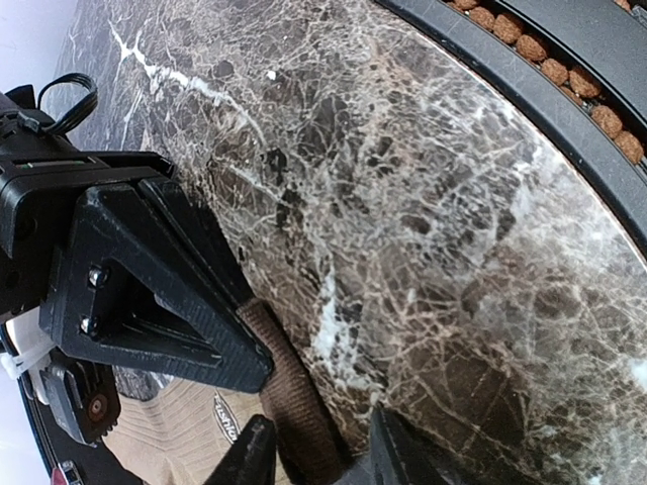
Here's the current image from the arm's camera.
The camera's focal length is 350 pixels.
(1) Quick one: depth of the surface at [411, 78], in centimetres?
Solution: 8.3 centimetres.
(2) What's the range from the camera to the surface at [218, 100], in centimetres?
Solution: 13.4 centimetres.
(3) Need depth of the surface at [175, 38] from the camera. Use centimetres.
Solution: 15.9 centimetres.
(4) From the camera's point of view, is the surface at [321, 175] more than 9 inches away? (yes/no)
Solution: No.
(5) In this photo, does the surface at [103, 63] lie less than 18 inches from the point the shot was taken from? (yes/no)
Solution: Yes.
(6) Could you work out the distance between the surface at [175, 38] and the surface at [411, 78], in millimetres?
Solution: 147 millimetres.
